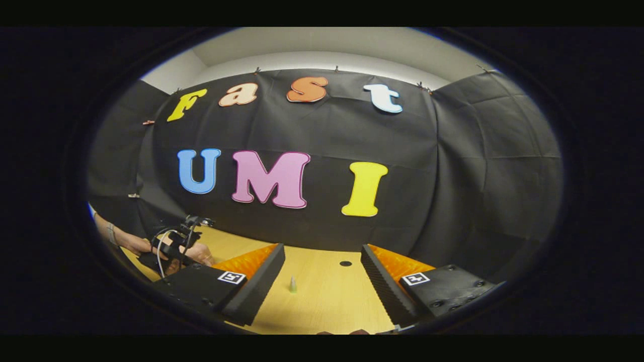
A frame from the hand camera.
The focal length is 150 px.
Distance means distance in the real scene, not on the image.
- distance point (238, 241) to point (278, 154): 599 millimeters
- shallower of point (278, 154) and point (238, 241): point (278, 154)
- point (334, 284) distance from viewpoint: 497 millimeters
- point (218, 222) camera range: 734 millimeters
